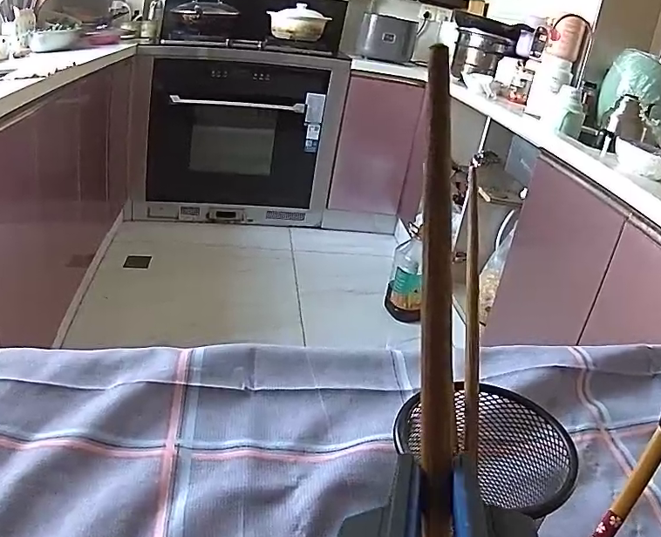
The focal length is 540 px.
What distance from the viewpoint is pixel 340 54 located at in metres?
2.224

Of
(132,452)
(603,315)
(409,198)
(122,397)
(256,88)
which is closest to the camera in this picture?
(132,452)

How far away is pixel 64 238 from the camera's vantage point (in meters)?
1.490

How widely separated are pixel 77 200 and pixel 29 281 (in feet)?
1.503

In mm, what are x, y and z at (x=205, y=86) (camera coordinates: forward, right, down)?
(2113, -539, -756)

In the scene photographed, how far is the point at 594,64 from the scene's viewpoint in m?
1.556

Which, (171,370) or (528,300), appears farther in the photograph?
(528,300)

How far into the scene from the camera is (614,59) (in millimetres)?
1541

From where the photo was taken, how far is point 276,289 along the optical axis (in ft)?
6.394

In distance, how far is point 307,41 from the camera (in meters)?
2.233

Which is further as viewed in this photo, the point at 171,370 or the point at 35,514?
the point at 171,370

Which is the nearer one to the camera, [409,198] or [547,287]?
[547,287]

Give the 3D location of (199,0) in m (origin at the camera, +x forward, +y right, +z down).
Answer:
(2.204, -0.645, -1.229)

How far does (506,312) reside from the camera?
141.4cm

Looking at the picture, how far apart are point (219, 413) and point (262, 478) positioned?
0.208 ft

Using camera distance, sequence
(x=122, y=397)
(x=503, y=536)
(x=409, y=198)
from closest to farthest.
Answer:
(x=503, y=536), (x=122, y=397), (x=409, y=198)

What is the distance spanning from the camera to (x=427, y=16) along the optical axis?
8.294ft

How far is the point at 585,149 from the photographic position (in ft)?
3.615

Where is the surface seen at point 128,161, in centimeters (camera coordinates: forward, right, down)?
(219.4, -88.7, -47.4)

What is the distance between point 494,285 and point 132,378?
1.375 meters

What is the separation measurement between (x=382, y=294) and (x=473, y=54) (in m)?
0.994

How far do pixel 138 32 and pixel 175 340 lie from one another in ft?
4.922

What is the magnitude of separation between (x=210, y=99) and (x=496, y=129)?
118.9cm
